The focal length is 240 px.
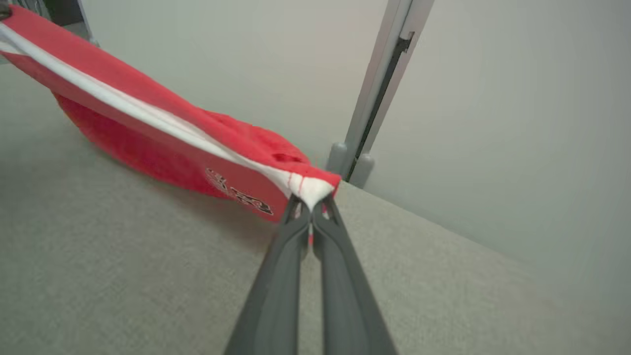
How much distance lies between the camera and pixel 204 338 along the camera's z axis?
15.1cm

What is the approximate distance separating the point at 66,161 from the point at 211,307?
0.700ft

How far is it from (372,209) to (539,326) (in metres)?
0.190

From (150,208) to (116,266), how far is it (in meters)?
0.056

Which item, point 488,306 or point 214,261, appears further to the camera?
point 488,306

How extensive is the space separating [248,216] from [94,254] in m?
0.117

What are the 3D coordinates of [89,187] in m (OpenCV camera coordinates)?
(-0.204, 0.012, 0.213)

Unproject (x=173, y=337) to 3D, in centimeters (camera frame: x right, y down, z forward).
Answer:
(-8.8, 10.3, 14.8)

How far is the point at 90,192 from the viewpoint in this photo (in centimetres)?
20.9

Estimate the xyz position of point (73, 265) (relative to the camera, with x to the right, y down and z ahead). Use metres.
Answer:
(-0.172, 0.065, 0.164)

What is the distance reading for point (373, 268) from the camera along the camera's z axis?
0.723 ft

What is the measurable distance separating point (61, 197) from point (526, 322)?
1.426 ft

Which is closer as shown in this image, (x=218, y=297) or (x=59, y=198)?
(x=218, y=297)

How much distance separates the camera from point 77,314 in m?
0.144

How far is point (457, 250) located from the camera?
267 millimetres

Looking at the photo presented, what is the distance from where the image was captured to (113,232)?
0.615 feet

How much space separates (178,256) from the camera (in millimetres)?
186

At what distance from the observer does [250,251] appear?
203 mm

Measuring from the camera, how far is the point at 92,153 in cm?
24.5

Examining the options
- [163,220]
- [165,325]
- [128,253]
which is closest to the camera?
[165,325]

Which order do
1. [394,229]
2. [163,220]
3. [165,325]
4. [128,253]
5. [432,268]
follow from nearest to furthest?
[165,325] → [128,253] → [163,220] → [432,268] → [394,229]

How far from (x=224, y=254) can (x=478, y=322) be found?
0.227m
